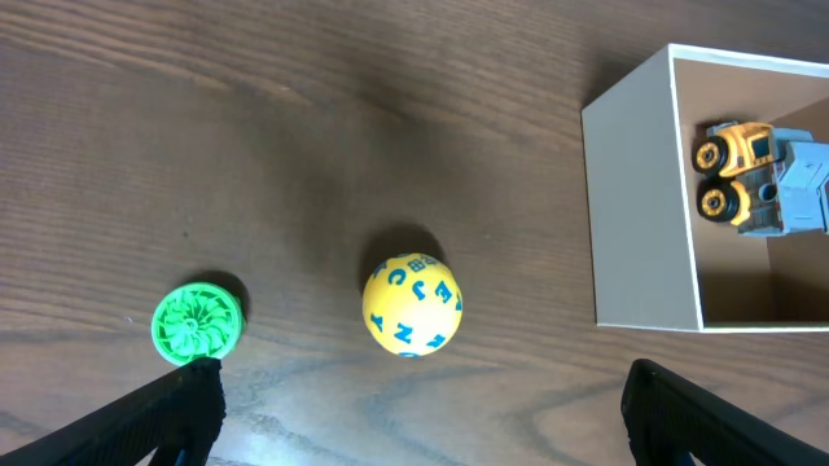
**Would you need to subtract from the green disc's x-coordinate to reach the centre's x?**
No.

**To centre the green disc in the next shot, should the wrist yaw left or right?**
Left.

